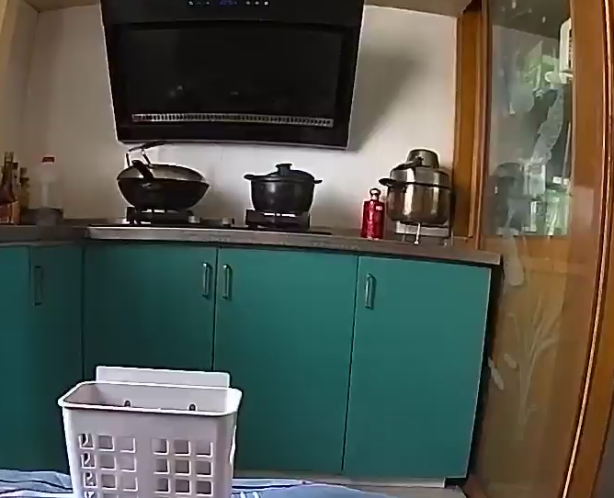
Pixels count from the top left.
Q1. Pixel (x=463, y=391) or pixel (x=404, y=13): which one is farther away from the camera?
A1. Pixel (x=404, y=13) is deeper.

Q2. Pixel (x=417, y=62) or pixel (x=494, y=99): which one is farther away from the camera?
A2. Pixel (x=417, y=62) is deeper.

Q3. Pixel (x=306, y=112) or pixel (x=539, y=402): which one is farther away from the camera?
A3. Pixel (x=306, y=112) is deeper.

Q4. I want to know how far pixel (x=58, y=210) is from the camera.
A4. Depth: 1.86 m.

